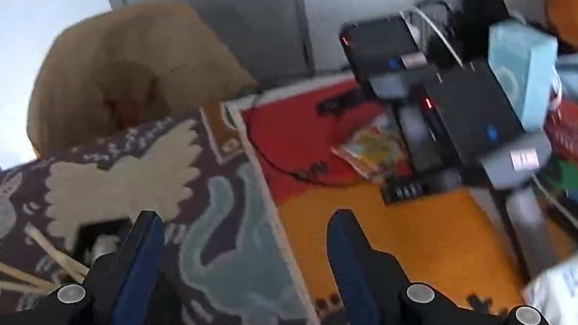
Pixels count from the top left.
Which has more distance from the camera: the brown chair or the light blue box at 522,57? The brown chair.
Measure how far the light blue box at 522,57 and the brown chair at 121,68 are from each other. 697mm.
